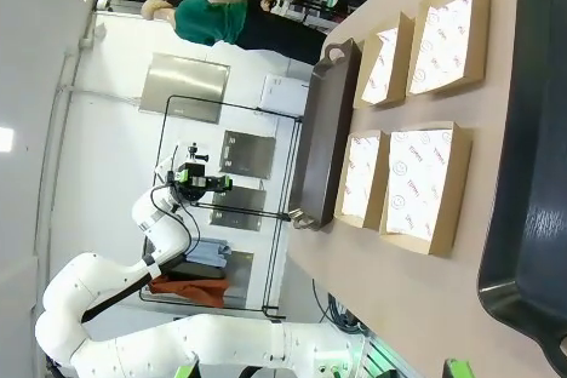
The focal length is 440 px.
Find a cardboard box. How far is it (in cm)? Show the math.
Position in the image: (430, 154)
Opposite edges: (417, 251), (432, 124)
Span in pixels = sqrt((432 - 417)^2 + (251 - 124)^2) = 128 px
True span ≈ 14.9 cm
Depth = focal length * true span / span in pixels = 440 * 14.9 / 128 = 51.2 cm
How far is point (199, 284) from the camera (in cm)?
412.9
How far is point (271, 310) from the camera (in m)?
4.511
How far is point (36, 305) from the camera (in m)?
3.756
